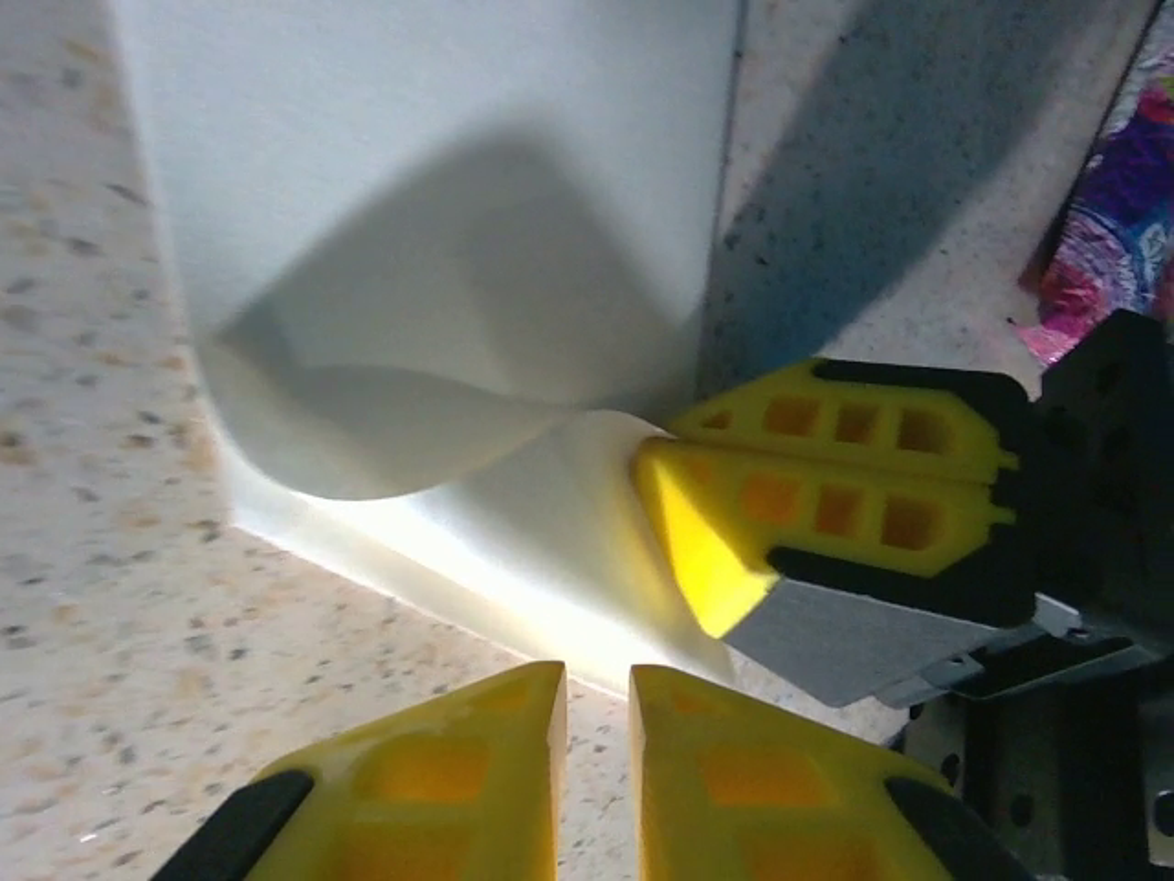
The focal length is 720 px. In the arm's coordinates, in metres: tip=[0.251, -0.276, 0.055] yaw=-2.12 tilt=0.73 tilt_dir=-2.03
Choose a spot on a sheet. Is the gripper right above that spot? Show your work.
Sheet: pixel (443, 204)
Where the gripper would land: (442, 573)
Error right in the picture: about 0.008 m
Error up in the picture: about 0.059 m
Picture right, in the arm's axes = (cos(yaw), sin(yaw)) = (cos(-2.12), sin(-2.12)) = (-0.522, -0.853)
Picture up, in the arm's axes = (-sin(yaw), cos(yaw)) = (0.853, -0.522)
Move = error right * picture right + error up * picture up = 0.008 * (-0.522, -0.853) + 0.059 * (0.853, -0.522) = (0.046, -0.038) m
New position = tip + move = (0.251, -0.276) + (0.046, -0.038) = (0.297, -0.314) m
Length of the move = sqrt(0.046^2 + (-0.038)^2) = 0.060 m
Lined up (within 0.02 m)? 0.060 >= 0.02, so no
